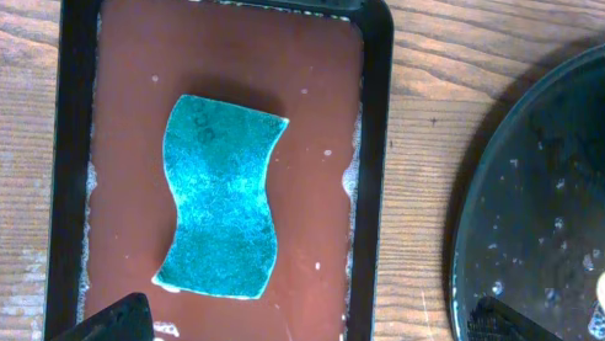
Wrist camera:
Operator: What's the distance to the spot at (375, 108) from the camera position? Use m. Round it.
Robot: Approx. 0.27 m
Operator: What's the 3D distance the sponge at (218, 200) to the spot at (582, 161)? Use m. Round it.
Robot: Approx. 0.29 m
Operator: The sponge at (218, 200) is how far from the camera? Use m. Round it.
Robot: Approx. 0.24 m
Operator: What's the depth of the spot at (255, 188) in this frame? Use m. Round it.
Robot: Approx. 0.24 m
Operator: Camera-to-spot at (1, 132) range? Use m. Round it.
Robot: Approx. 0.24 m
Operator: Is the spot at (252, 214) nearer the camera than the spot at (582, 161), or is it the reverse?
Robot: The spot at (252, 214)
